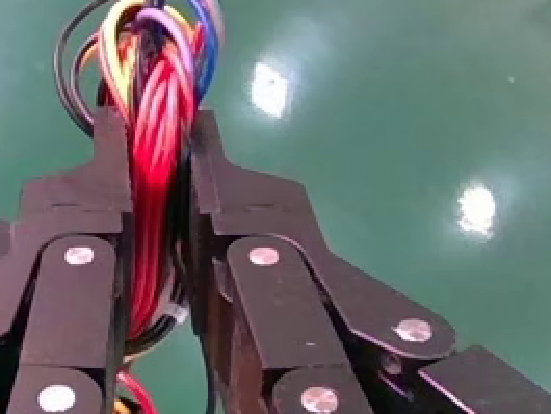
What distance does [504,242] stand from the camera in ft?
9.212

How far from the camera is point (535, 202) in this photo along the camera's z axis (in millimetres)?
3049

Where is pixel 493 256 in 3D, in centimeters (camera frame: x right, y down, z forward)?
(59.3, 13.2, 274.2)

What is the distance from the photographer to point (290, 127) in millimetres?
2414

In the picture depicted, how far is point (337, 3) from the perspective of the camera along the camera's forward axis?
2886 millimetres

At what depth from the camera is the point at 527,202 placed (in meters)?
3.022

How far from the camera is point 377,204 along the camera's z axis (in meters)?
2.497

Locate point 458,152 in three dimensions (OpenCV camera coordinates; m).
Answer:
(0.534, -0.171, 2.900)

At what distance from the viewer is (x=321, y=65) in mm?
2661

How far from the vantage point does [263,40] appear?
2.529m

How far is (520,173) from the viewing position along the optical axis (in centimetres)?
309.1

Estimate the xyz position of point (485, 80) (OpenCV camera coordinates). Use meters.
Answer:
(0.693, -0.440, 3.255)
